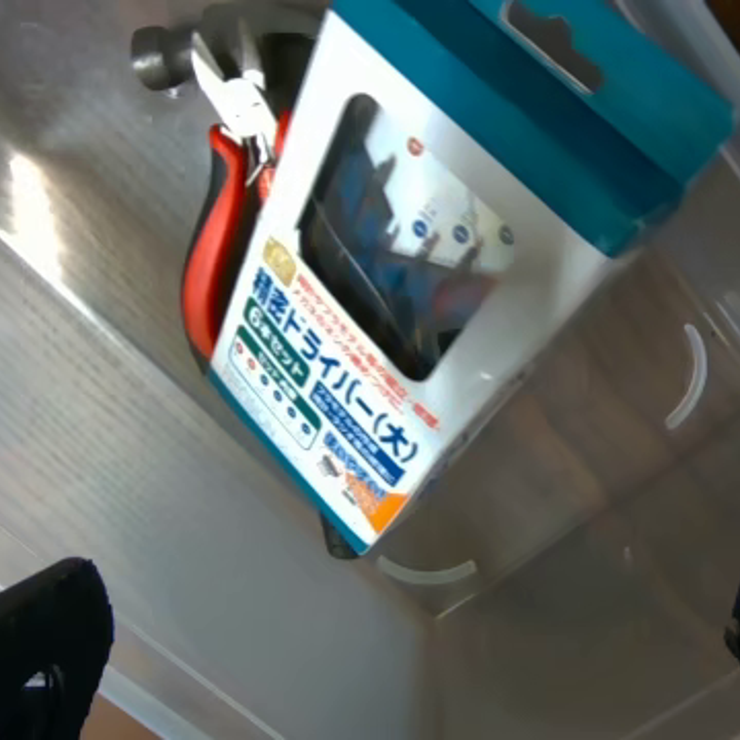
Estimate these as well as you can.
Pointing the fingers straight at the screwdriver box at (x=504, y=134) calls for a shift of 1.8 centimeters to the right and 5.9 centimeters up.
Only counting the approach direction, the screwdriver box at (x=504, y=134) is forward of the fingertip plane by 6.0 centimeters.
